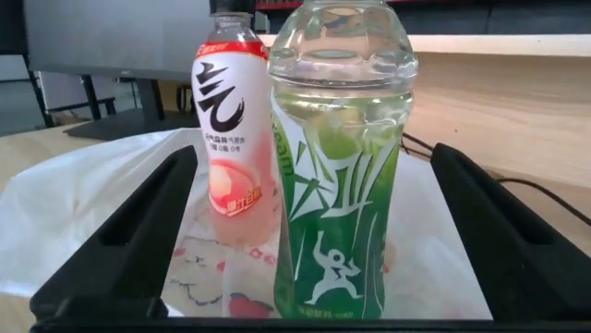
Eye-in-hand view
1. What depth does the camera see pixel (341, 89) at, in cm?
11.2
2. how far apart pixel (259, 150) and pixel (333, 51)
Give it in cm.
14.2
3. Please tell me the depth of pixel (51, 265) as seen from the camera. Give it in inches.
7.7
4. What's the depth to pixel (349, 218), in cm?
14.2
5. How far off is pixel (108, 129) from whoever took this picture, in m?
0.575
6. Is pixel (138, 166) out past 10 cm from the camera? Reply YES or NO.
YES.
